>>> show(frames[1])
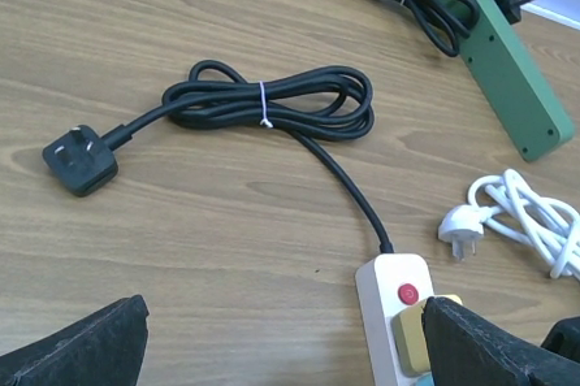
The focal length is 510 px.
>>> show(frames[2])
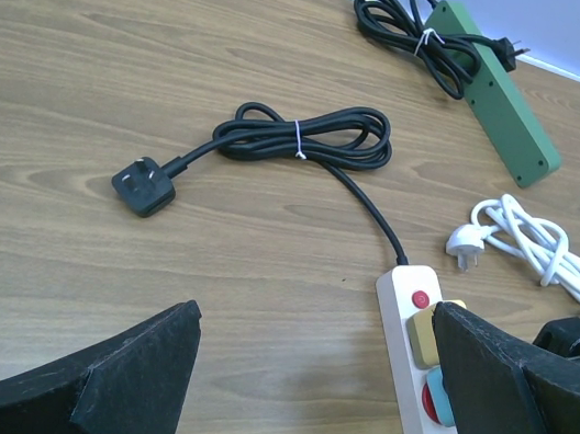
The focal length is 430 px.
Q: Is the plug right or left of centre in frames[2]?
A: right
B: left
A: A: right
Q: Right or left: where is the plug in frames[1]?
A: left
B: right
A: B: right
